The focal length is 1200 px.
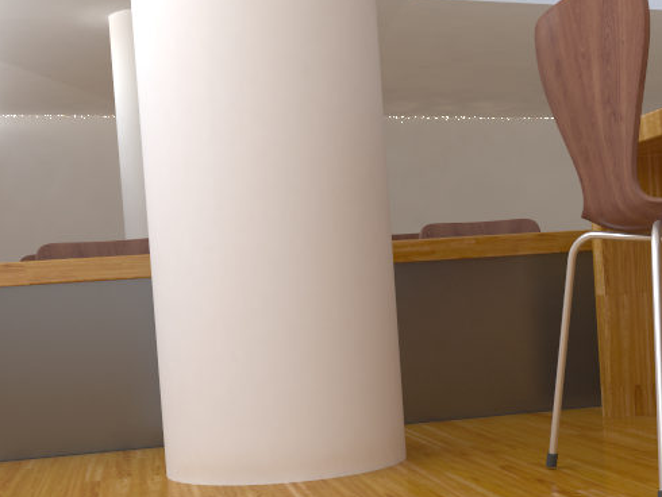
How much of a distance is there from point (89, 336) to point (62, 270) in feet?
0.49

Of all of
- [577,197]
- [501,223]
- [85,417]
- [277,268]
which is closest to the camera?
[277,268]

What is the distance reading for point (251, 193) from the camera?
76.7 inches

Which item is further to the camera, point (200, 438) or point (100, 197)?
point (100, 197)

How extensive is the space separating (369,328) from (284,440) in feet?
0.78

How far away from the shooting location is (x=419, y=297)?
105 inches

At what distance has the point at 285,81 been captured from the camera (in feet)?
6.43

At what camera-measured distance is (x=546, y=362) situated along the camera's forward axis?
2.72 meters

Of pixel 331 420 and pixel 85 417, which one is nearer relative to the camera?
pixel 331 420

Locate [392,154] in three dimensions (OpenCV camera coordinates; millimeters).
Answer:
(714, -1075, 13893)

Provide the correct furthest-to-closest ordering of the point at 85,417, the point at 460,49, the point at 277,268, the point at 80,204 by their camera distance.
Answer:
the point at 80,204 → the point at 460,49 → the point at 85,417 → the point at 277,268

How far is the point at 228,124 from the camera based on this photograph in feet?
6.42

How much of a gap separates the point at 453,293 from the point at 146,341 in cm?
68

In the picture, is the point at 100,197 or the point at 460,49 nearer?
the point at 460,49

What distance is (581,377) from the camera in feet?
8.96

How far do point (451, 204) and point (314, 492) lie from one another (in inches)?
484

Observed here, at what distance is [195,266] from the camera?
1.98m

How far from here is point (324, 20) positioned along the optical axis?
6.55 ft

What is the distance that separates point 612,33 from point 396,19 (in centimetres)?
851

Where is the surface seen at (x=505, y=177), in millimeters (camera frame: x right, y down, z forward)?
(2063, -833, 14107)

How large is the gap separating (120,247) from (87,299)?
0.93 metres

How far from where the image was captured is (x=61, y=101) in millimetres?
12430

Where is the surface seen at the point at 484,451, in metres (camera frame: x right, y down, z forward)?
(0.28, 0.36, 2.12)
